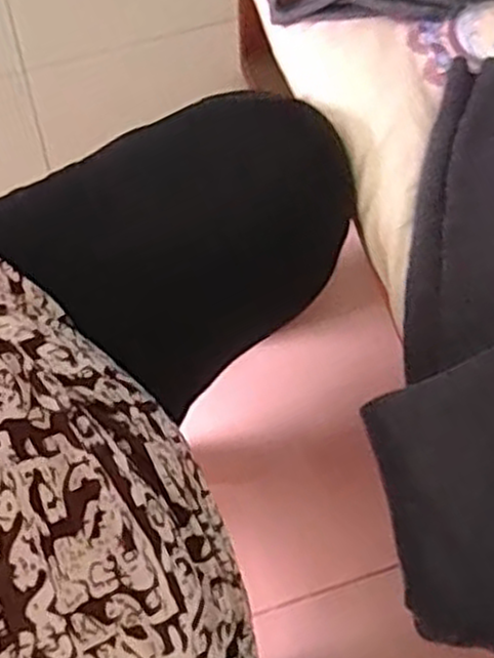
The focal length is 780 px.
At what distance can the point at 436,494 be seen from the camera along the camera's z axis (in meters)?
0.469

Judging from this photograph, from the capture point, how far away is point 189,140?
0.568 m

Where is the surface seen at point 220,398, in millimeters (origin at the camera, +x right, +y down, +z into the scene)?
(-30, 83, 948)

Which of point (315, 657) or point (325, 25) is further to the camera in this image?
point (315, 657)

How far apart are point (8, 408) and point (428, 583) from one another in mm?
298

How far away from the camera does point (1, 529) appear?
0.800 feet

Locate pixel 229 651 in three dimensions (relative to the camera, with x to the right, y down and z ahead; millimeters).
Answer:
(-9, 164, 401)

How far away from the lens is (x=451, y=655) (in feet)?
2.810

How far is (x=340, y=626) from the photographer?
2.929 feet

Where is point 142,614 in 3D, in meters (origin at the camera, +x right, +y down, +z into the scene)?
(-0.037, 0.104, 0.287)

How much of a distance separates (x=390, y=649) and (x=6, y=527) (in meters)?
0.738

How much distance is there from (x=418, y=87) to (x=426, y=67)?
2.7 cm

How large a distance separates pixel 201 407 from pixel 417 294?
1.494 ft

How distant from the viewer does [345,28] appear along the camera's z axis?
617mm

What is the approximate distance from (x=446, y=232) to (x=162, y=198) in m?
0.210

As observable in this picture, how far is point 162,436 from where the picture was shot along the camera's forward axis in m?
0.440

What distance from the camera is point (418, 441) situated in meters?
0.476

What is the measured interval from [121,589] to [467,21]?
0.531 metres

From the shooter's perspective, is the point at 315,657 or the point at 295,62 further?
the point at 315,657

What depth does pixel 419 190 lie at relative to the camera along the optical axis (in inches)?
21.94
